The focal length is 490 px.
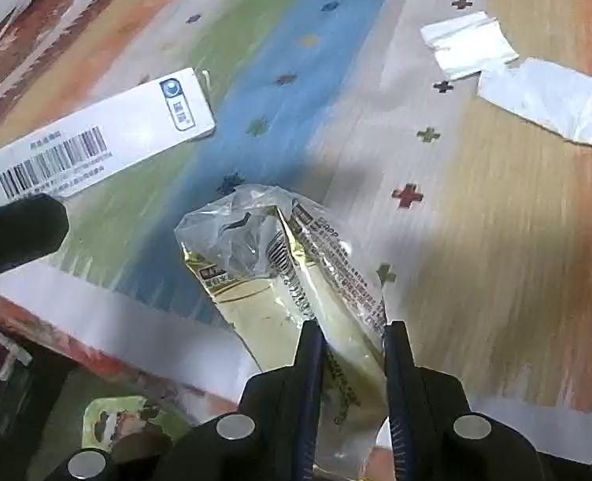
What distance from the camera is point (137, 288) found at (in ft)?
1.158

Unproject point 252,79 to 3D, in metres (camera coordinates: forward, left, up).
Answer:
(0.439, 0.043, 0.150)

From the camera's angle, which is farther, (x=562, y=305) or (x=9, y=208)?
(x=562, y=305)

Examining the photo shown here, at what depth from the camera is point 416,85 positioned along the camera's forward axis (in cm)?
36.5

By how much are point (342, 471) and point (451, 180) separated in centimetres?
22.7

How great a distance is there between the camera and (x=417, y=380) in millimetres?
93

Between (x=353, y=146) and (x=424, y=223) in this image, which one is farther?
(x=353, y=146)

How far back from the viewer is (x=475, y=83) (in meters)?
0.348

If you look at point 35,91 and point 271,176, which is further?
point 35,91

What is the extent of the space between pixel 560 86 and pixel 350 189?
0.172 m

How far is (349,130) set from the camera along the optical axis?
0.359 meters

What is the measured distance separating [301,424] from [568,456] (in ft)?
0.638

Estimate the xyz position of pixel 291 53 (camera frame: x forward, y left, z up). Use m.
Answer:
(0.441, 0.007, 0.178)

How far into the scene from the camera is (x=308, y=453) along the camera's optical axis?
8.0 centimetres

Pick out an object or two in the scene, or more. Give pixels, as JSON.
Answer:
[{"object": "clear snack wrapper", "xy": [276, 264]}]

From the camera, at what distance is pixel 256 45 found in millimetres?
471

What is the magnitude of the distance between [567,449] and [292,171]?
10.32 inches

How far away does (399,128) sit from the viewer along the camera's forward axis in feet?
1.130
